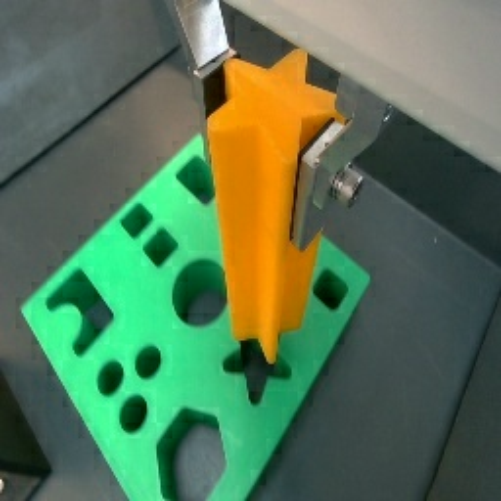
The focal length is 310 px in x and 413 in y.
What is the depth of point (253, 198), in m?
0.137
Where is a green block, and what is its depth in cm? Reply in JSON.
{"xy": [116, 325], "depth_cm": 26.3}
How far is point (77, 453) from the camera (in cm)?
26.7
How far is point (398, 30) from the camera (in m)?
0.062
